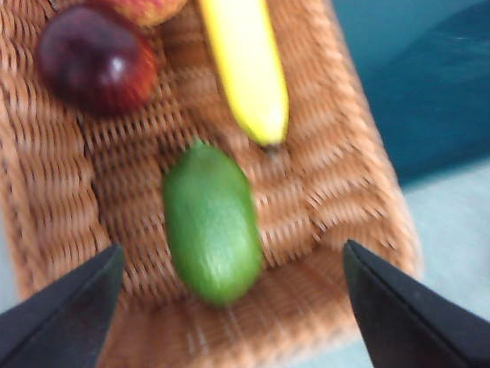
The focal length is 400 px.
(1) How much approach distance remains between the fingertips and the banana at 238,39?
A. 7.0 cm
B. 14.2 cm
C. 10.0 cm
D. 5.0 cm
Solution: B.
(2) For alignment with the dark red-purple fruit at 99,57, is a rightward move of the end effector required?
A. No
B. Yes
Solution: A.
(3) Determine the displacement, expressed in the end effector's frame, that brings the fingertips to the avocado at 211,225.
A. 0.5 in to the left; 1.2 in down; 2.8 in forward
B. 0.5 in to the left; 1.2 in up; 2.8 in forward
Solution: A.
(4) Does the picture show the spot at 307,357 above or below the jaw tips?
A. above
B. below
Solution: B.
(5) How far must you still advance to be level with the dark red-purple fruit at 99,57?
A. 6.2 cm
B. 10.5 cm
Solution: B.
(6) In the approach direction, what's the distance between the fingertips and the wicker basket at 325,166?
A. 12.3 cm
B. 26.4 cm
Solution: A.
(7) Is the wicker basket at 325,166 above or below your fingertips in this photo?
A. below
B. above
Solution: B.
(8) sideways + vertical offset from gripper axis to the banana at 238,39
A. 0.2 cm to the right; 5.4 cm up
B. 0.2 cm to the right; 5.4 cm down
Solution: A.
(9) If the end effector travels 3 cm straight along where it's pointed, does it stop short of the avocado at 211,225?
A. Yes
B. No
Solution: A.
